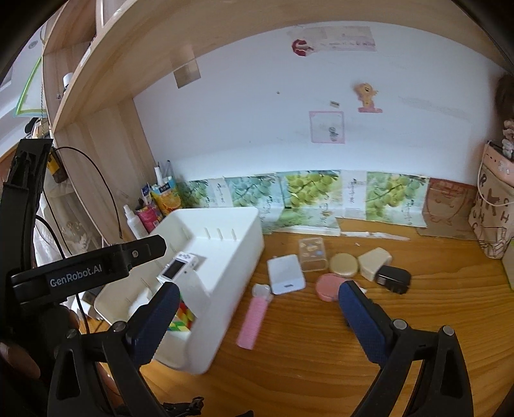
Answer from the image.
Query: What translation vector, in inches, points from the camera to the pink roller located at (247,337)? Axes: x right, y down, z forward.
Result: [-0.7, 6.1, 9.6]
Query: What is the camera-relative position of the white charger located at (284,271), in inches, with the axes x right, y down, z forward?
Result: [1.6, 2.9, 12.6]
